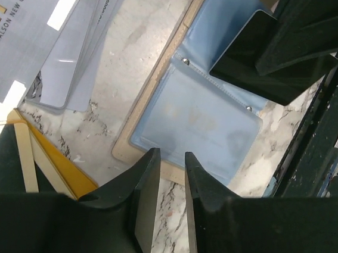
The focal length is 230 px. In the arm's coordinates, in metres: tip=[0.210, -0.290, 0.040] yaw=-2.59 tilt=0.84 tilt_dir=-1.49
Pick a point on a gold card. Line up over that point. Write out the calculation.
Gold card: pixel (60, 167)
Going straight down, the gripper lands at: (157, 150)
Offset right in the picture ~ -0.065 m
Offset up in the picture ~ -0.004 m
Picture right, in the arm's axes = (cos(yaw), sin(yaw)) = (cos(-2.59), sin(-2.59)) = (-0.852, -0.524)
Picture up, in the arm's axes = (-sin(yaw), cos(yaw)) = (0.524, -0.852)
Move = offset right * picture right + offset up * picture up = -0.065 * (-0.852, -0.524) + (-0.004) * (0.524, -0.852) = (0.053, 0.037) m
Goal = tip + move = (0.210, -0.290) + (0.053, 0.037) = (0.263, -0.253) m
Distance to move = sqrt(0.053**2 + 0.037**2) = 0.065 m
Lined up before the move (within 0.02 m)? 0.065 >= 0.02, so no
